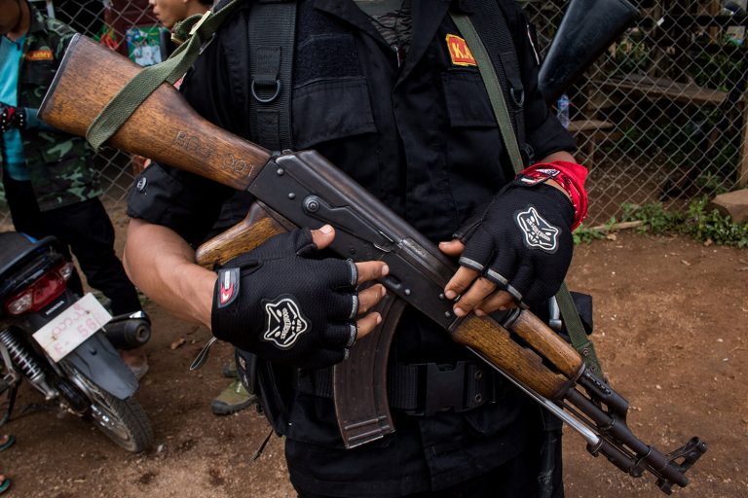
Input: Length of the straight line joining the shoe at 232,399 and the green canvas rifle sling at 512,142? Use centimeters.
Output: The shoe at 232,399 and the green canvas rifle sling at 512,142 are 139 centimeters apart.
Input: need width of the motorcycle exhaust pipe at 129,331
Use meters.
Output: The motorcycle exhaust pipe at 129,331 has a width of 0.08 meters.
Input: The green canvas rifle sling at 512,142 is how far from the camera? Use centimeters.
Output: The green canvas rifle sling at 512,142 is at a depth of 124 centimeters.
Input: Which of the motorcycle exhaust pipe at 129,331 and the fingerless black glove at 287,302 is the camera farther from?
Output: Between the motorcycle exhaust pipe at 129,331 and the fingerless black glove at 287,302, the greater distance from the camera belongs to the motorcycle exhaust pipe.
